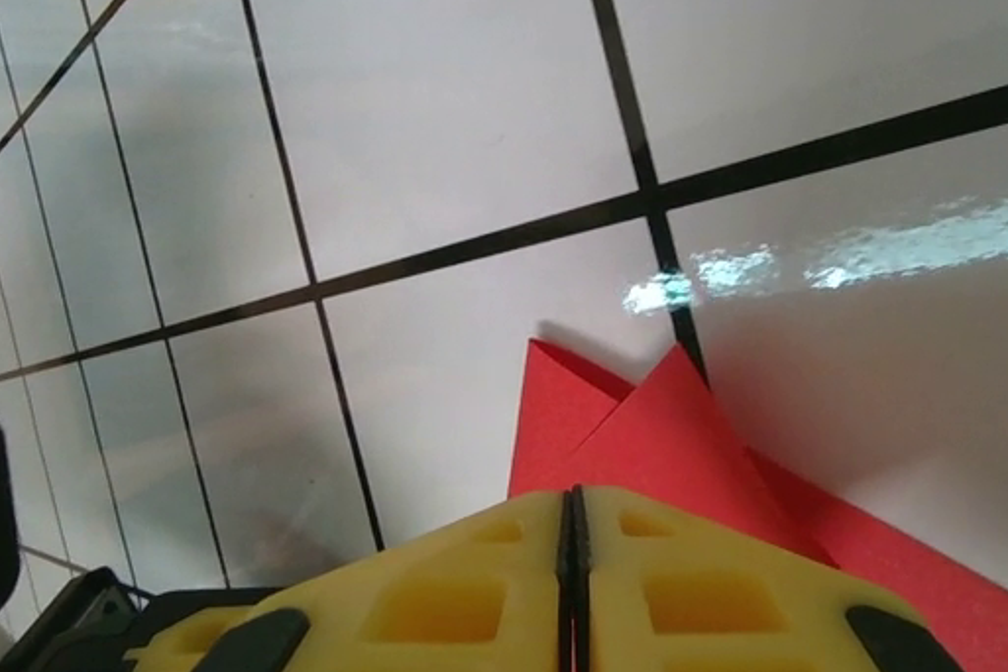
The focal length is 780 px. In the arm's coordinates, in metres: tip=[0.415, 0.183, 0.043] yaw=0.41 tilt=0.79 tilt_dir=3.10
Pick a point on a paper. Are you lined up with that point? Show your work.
Paper: at (676, 441)
Spot straight below the gripper: (698, 456)
Gap right in the picture ≈ -0.004 m
Gap up in the picture ≈ 0.002 m
Picture right, in the arm's axes = (cos(yaw), sin(yaw)) = (cos(0.41), sin(0.41)) = (0.917, 0.399)
Picture up, in the arm's axes = (-sin(yaw), cos(yaw)) = (-0.399, 0.917)
Move = gap right · picture right + gap up · picture up = -0.004 · (0.917, 0.399) + 0.002 · (-0.399, 0.917) = (-0.004, 0.000) m
Target = tip + move = (0.415, 0.183) + (-0.004, 0.000) = (0.411, 0.183) m
Length of the move = √((-0.004)² + 0.000²) = 0.004 m
Lined up (within 0.02 m)? 0.004 < 0.02, so yes
